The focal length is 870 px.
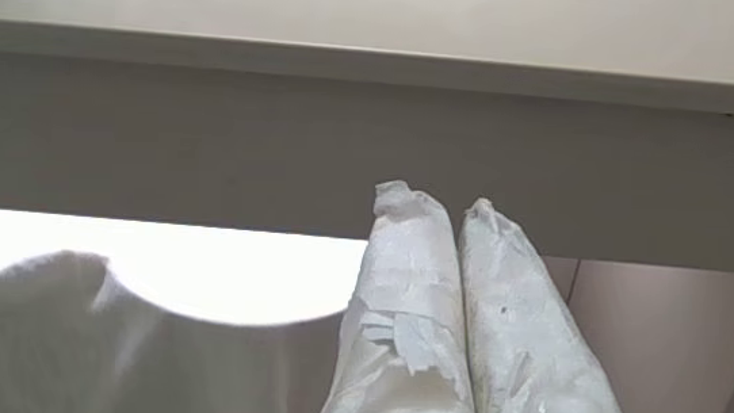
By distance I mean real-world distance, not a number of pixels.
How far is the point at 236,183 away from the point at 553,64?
0.16 metres

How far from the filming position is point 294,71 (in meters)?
0.38

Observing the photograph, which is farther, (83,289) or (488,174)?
(83,289)

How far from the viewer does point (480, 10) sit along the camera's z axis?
425 millimetres

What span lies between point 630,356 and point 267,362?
288mm

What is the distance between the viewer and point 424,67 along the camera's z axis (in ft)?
1.25

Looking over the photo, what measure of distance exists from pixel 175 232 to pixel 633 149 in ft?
1.19

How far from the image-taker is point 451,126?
0.40m

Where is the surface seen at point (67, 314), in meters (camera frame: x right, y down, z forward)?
(-0.220, 0.080, 0.632)

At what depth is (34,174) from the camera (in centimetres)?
43.0

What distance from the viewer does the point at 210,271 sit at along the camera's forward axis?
24.71 inches

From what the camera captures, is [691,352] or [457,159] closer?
[457,159]

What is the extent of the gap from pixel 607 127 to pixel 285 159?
0.15 metres

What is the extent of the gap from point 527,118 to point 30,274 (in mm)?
402

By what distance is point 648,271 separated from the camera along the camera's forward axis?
0.66 m

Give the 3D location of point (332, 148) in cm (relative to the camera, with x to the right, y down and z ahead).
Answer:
(-1.7, -2.6, 41.1)

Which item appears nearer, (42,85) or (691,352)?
(42,85)

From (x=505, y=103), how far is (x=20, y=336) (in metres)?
0.42

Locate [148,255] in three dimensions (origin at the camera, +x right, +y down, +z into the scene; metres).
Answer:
(-0.160, 0.037, 0.633)

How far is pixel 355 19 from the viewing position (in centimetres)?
40.3

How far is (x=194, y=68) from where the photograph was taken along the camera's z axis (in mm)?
389
